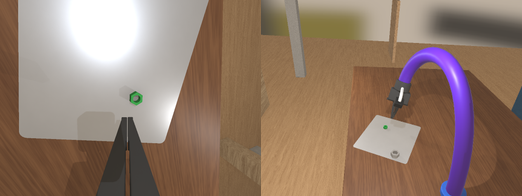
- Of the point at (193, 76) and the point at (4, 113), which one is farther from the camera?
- Farther: the point at (193, 76)
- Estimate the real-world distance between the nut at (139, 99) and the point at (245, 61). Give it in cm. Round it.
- About 179 centimetres apart.
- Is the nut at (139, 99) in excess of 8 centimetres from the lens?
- yes
